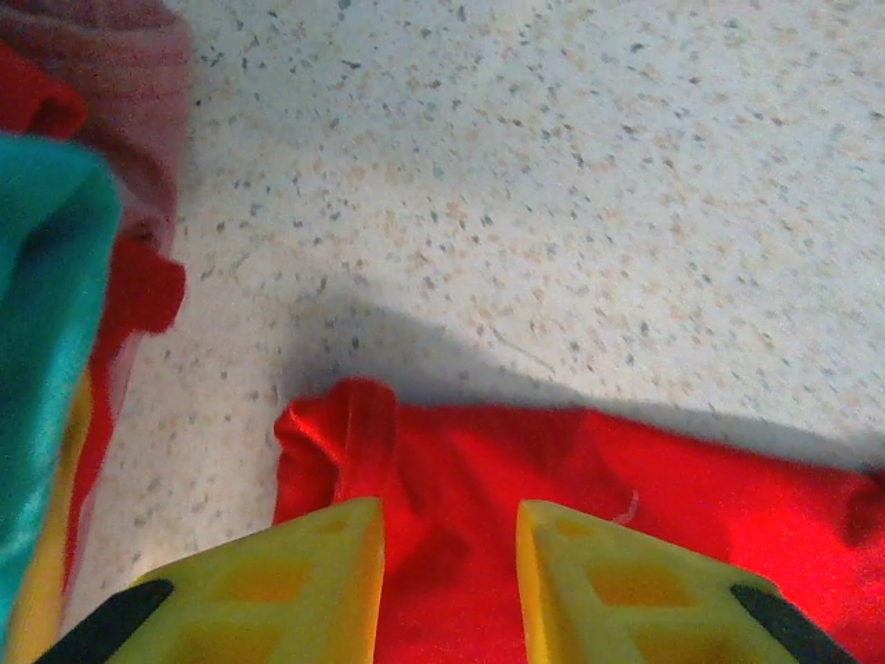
[request] What advance is still needed to bring the fingertips level with the red cloth seen at (450, 469) (centimeters)? No need to be exact. Leave out the unit.
[reply] 5
